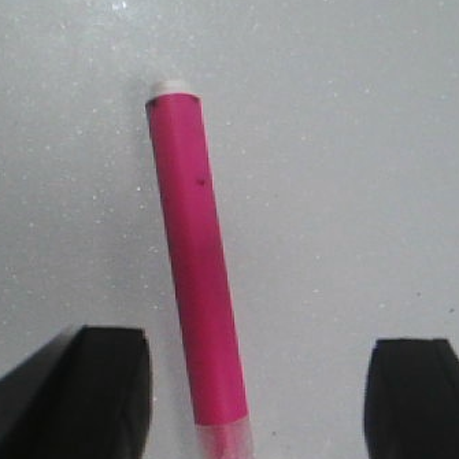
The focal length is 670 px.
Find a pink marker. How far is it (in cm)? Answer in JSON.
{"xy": [173, 108], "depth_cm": 18.8}
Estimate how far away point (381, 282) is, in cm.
20.5
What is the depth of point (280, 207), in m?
0.204
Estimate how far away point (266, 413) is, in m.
0.198
